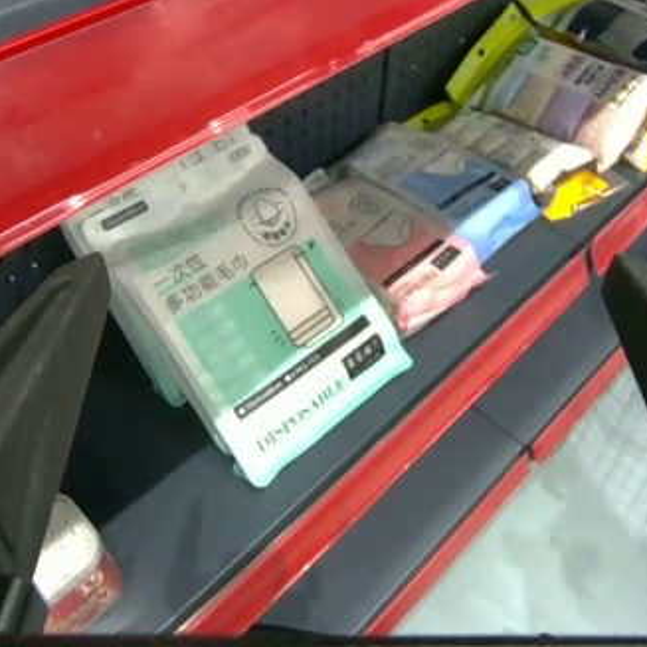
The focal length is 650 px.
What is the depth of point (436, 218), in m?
0.654
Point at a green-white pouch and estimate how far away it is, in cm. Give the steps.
Location: (262, 313)
Edges: (166, 354), (333, 233)
Span in the image = √((333 - 166)² + (354 - 233)²) = 206 px
Physical span ≈ 17.8 cm
Depth = focal length × physical span / span in the image = 650 × 17.8 / 206 = 56.2 cm
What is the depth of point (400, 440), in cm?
56.4
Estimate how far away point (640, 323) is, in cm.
11.4
